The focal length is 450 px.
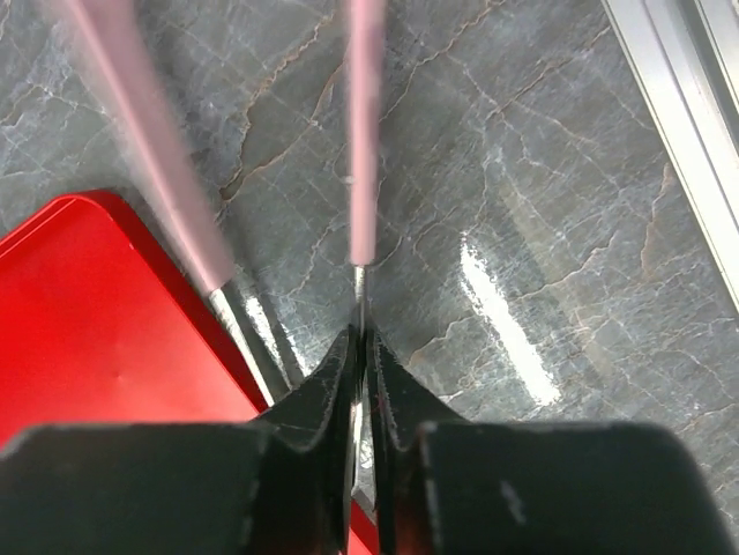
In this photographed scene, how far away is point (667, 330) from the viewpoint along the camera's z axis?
0.14 meters

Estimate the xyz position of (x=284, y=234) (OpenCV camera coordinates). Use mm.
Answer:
(-26, -14, 144)

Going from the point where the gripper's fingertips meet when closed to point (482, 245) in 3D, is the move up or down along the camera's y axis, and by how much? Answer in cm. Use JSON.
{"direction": "up", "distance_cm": 3.1}

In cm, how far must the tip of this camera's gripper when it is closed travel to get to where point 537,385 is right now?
6.2

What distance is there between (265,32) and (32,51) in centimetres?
7.1

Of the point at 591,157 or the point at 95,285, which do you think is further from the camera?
the point at 95,285

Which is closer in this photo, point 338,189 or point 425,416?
point 425,416

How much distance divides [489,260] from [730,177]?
0.07 metres

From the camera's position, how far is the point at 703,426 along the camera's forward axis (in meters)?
0.15

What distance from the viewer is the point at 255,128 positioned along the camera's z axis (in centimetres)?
13.6

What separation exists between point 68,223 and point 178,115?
51 mm

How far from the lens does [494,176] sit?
0.14 metres

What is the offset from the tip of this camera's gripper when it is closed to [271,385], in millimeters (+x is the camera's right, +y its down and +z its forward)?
(-32, 17, 11)

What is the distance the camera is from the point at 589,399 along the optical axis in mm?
154

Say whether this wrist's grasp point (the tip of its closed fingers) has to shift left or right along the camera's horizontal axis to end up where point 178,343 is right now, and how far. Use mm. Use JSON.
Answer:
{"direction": "left", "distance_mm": 64}

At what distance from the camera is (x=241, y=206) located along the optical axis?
0.14 meters

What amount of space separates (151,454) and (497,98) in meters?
0.13

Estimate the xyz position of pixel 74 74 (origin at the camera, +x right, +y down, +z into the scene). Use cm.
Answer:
(-8.9, -6.2, 13.5)

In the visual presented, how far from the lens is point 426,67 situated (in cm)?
12.7

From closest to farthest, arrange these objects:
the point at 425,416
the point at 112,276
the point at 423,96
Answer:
1. the point at 425,416
2. the point at 423,96
3. the point at 112,276

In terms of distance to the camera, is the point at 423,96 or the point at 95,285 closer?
the point at 423,96

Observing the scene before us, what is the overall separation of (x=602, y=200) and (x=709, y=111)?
0.04 metres

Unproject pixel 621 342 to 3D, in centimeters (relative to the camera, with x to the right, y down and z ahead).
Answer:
(8.4, 2.1, 14.7)

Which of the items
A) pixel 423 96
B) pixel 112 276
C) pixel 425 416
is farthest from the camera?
pixel 112 276

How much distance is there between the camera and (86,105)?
137 mm

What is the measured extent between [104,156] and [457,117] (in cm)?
11.0

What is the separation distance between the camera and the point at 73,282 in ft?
0.50
